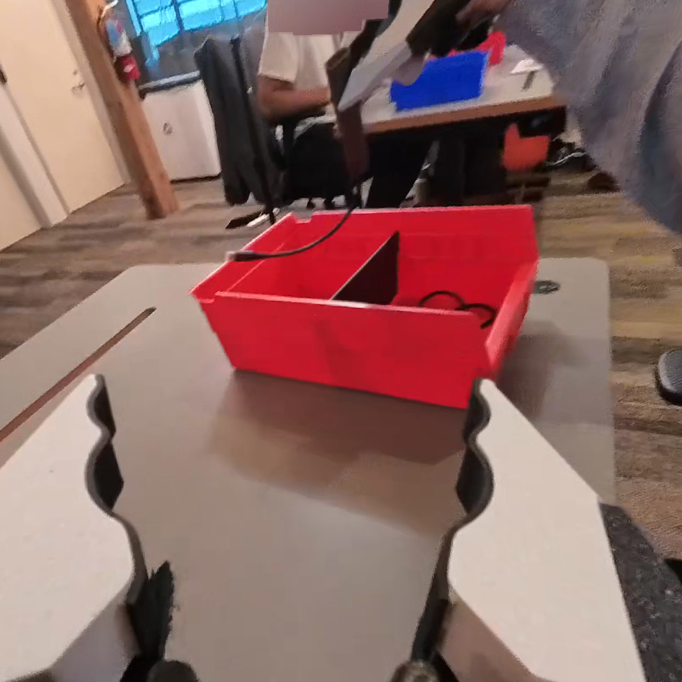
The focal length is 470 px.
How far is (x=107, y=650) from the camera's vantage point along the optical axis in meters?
0.057

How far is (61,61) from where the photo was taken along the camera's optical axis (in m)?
4.414

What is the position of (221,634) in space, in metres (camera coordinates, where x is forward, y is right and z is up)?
(0.267, -0.077, -0.191)

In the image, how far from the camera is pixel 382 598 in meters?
0.280

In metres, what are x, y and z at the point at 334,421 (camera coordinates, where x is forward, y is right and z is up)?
(0.433, -0.007, -0.080)

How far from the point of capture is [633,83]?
0.395 meters

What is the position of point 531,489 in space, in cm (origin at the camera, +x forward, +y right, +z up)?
(9.0, 3.5, -2.9)

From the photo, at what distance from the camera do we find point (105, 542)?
6.8 centimetres

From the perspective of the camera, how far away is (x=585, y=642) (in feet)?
0.202

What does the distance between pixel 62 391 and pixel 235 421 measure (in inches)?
10.19

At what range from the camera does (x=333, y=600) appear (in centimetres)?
28.1

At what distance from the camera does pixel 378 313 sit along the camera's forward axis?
1.279ft

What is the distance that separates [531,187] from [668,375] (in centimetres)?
269.5

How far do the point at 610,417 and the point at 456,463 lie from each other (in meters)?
0.129

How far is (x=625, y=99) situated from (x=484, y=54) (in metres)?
1.449

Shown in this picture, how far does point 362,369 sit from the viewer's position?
441mm
